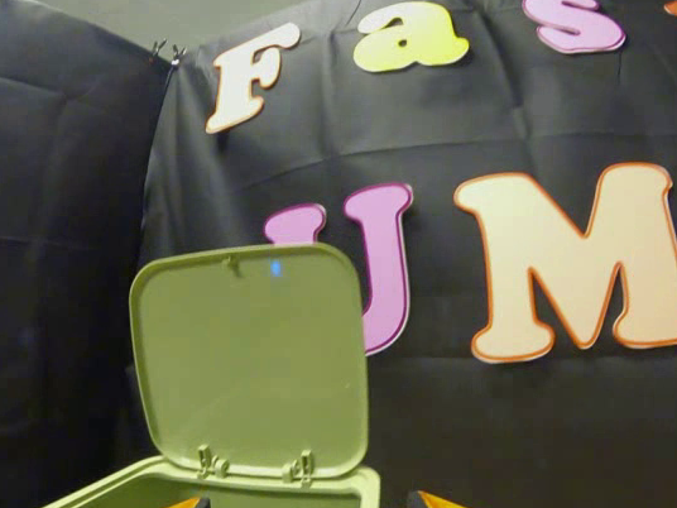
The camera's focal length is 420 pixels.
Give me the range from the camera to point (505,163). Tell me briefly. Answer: Roughly 615mm.
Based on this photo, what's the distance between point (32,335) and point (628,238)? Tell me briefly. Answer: It comes to 1062mm.
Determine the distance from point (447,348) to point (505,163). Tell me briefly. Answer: 355mm
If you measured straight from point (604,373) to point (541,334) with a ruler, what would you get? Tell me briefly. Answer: Close to 124mm.
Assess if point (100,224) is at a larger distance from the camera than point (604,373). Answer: Yep
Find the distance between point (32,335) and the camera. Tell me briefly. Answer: Looks like 607mm.
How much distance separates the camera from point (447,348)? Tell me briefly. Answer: Point (447,348) sits about 601mm away.
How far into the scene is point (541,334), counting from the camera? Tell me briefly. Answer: About 539mm from the camera.
